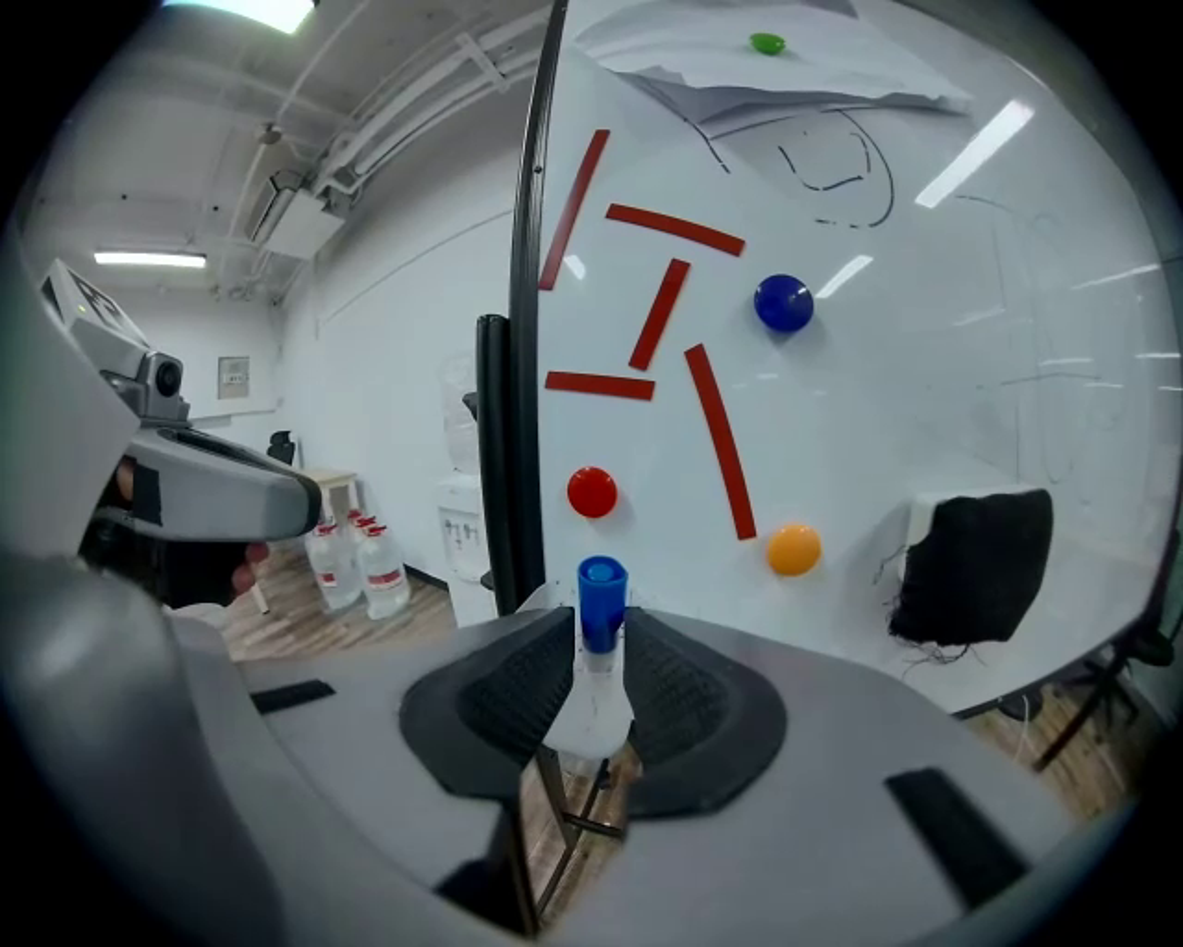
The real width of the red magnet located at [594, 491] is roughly 1.2 inches.
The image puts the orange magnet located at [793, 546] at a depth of 4.9 inches.
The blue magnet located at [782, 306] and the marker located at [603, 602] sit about 6.1 inches from each other.
